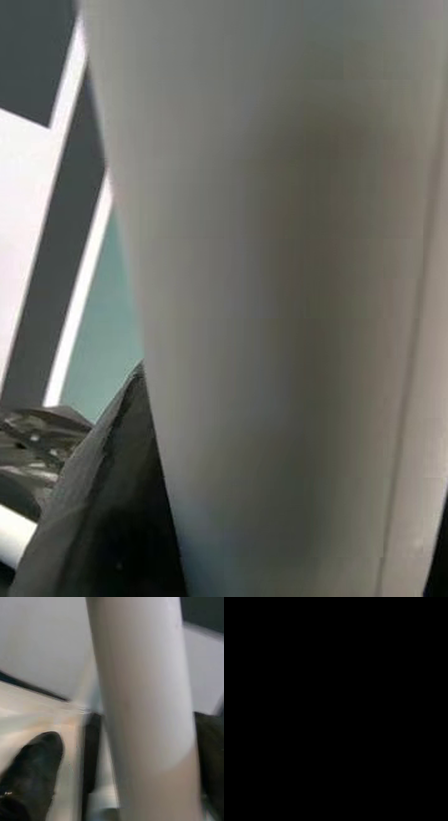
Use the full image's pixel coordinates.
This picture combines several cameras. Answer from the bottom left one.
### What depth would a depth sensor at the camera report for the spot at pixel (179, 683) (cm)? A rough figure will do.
7 cm or so.

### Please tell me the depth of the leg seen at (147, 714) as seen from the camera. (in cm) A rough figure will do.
Around 7 cm.

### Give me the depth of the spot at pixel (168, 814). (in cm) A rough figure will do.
Estimated at 7 cm.

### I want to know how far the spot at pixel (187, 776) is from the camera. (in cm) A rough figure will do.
Its depth is about 7 cm.

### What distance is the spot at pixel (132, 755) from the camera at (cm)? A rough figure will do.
Looks like 7 cm.

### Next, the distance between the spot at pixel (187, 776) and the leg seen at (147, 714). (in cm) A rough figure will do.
roughly 3 cm

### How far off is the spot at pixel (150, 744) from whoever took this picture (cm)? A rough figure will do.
The spot at pixel (150, 744) sits about 7 cm away.

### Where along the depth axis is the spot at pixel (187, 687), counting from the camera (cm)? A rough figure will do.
The spot at pixel (187, 687) sits about 8 cm away.

